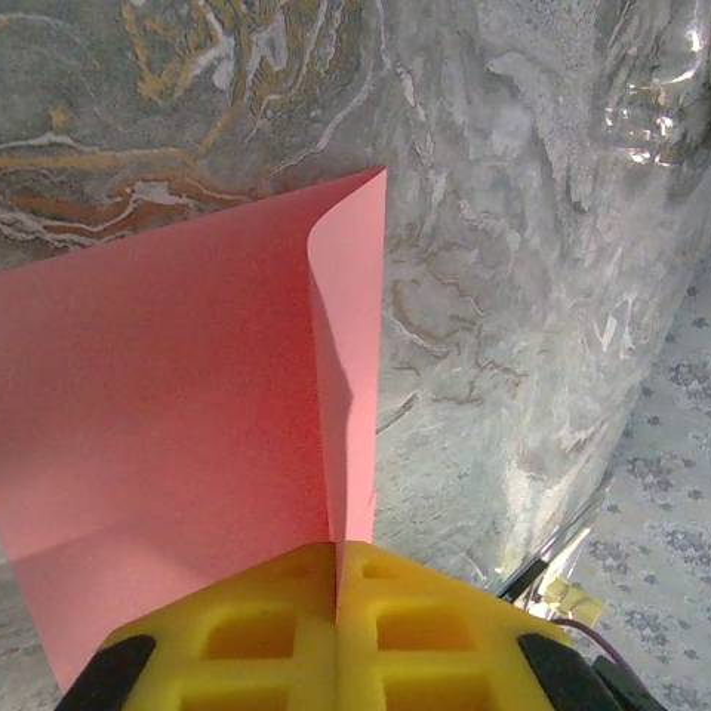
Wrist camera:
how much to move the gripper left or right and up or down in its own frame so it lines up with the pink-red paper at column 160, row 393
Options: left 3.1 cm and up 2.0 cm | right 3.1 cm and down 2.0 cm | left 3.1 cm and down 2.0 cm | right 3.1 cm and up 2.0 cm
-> left 3.1 cm and up 2.0 cm
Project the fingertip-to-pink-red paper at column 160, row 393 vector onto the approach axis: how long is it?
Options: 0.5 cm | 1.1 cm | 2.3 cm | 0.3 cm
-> 2.3 cm
